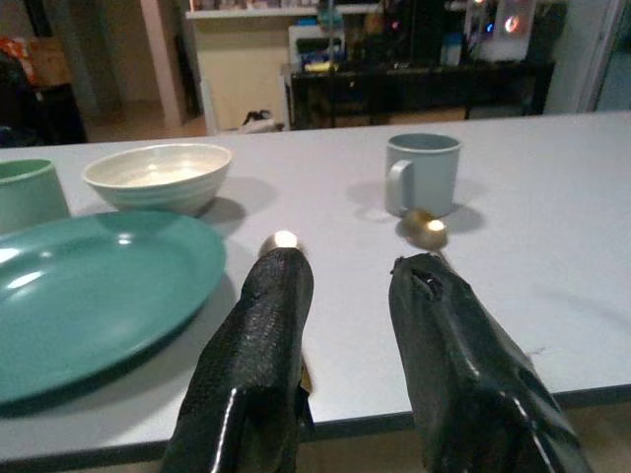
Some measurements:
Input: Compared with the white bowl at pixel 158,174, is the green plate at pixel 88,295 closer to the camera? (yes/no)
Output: yes
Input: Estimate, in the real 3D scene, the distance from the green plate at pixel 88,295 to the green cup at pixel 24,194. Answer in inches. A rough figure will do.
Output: 5 inches
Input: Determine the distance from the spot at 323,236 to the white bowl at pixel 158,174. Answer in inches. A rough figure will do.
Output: 9 inches
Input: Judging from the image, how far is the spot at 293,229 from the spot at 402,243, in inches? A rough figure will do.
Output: 4 inches
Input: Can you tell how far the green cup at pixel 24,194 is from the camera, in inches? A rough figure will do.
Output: 14 inches
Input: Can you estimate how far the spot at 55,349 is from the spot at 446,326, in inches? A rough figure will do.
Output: 11 inches
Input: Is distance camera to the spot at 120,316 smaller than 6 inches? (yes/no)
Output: no
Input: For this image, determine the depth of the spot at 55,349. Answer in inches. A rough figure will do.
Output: 10 inches
